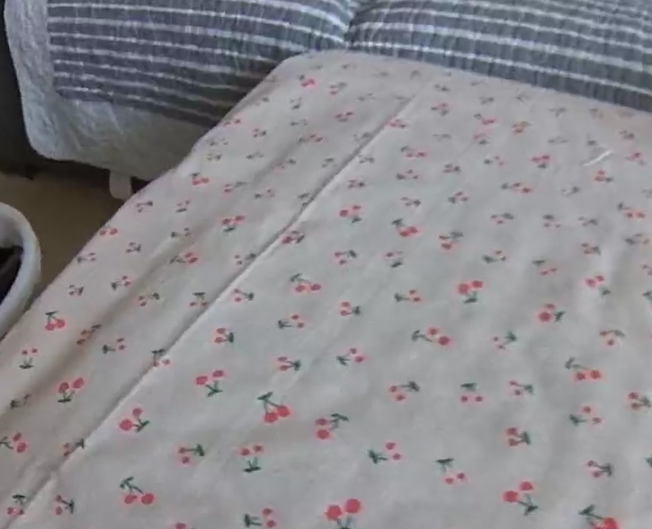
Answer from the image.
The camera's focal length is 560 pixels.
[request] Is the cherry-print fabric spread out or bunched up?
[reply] Spread out, lightly creased
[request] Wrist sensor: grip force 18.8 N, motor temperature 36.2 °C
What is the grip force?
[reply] The grip force is 18.8 N.
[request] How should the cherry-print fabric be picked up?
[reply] Pinch it gently at an edge or fold and lift slowly so it doesn't snag.
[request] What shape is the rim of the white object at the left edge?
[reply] Rounded
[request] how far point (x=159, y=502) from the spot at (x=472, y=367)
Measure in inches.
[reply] 6.4
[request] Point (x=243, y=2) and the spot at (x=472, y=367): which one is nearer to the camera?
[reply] spot at (x=472, y=367)
